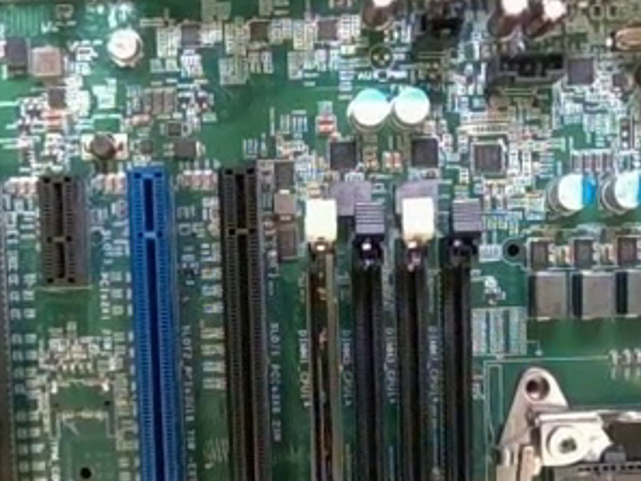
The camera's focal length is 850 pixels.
### What's the depth to the spot at pixel column 590, row 287?
19.8cm

### Could you estimate how far the motherboard near column 89, row 447 is from the camera?
19.7cm

### Tell me the distance between the camera and the spot at pixel column 210, row 18.
20.4cm

### How far from the camera would you say the spot at pixel column 581, row 156 is?
20.4cm

### Depth estimate for the spot at pixel column 506, row 466, please.
19.7cm

### Depth estimate for the spot at pixel column 290, row 93, please.
20.4cm

### The spot at pixel column 467, row 141 — depth?
20.4cm

### Checking: how far is the spot at pixel column 26, row 270 from my camera right now?
19.9cm

